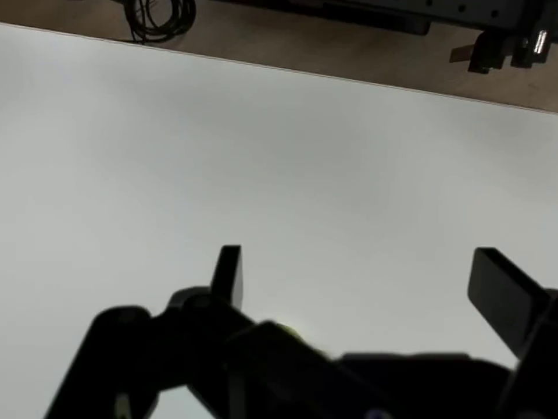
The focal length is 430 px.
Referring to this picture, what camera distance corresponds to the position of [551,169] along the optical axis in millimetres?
470

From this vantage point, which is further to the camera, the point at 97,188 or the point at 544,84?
the point at 544,84

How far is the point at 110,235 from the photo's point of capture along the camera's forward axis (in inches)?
22.05

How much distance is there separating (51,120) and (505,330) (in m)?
0.54

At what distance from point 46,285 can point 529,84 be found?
4.644 feet

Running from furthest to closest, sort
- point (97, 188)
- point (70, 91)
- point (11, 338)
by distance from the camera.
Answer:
point (11, 338)
point (97, 188)
point (70, 91)

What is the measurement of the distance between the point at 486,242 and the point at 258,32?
1109 millimetres

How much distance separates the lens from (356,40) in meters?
1.35

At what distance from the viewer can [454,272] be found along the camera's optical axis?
0.52m

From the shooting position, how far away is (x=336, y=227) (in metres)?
0.52

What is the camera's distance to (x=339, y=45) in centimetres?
136.1

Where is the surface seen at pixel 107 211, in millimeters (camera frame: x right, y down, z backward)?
(-221, 3, -549)

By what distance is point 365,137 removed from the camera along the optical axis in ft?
1.58

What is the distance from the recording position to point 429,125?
0.47 metres

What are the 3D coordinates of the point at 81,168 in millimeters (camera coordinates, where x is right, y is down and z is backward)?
(-247, -51, -535)

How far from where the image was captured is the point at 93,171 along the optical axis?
0.54m

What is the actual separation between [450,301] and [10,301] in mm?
611

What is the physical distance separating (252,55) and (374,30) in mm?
393

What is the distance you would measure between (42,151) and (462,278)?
0.54m

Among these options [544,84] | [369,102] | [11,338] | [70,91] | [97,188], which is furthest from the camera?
[544,84]

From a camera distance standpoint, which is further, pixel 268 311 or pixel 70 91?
pixel 268 311

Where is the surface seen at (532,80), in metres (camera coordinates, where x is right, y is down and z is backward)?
(0.786, -0.402, -1.327)

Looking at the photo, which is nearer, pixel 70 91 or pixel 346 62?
pixel 70 91
